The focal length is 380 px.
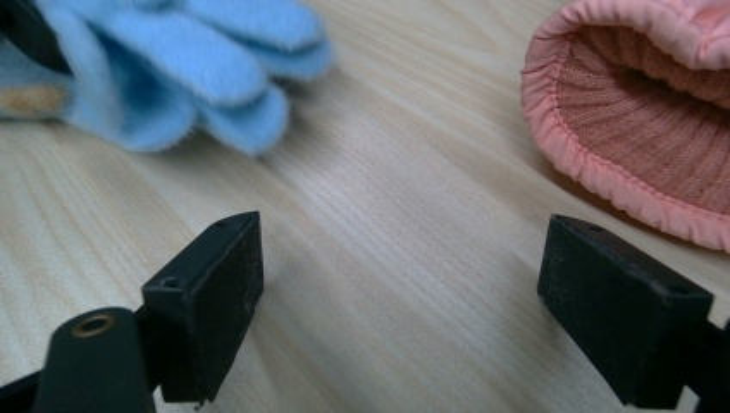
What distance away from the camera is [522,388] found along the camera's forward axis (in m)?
0.091

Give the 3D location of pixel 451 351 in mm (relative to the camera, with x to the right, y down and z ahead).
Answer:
(22, 37, 95)

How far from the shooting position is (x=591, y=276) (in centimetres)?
7.3

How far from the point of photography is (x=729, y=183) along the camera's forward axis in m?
0.097

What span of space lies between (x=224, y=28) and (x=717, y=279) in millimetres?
157

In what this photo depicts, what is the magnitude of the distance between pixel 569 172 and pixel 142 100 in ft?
0.413

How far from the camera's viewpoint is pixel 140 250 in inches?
4.28

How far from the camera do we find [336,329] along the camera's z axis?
0.320ft

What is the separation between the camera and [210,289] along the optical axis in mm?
62

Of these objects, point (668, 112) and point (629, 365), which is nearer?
point (629, 365)

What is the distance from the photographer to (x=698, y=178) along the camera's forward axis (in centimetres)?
9.9

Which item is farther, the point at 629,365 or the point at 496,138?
the point at 496,138

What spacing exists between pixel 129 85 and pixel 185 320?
0.271ft

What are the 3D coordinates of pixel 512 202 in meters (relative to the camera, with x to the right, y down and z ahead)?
(0.046, -0.001, 0.117)

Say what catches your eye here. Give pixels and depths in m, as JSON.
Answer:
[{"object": "blue glove", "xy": [173, 59], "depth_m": 0.099}]

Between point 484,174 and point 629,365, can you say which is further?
point 484,174

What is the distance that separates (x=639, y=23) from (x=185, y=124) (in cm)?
11.6

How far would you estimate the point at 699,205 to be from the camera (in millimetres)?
101
